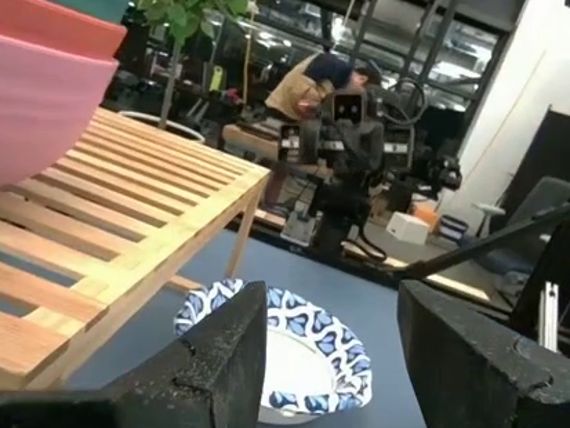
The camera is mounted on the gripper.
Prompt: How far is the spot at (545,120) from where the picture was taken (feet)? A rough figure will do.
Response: about 12 ft

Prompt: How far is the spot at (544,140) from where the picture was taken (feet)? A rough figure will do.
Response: about 12 ft

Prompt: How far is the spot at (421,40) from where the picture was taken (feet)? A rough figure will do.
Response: about 14 ft

